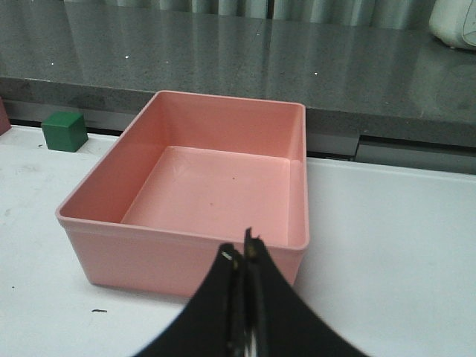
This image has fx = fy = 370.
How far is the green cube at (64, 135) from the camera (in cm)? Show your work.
Real size ≈ 6.5 cm
Edges: (64, 112), (64, 150)
Size in the image = 150 - 112 = 38 px
Depth = focal length * real size / size in the image = 370 * 6.5 / 38 = 63.3 cm
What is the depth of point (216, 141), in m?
0.627
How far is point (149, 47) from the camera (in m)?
0.813
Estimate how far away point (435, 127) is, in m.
0.579
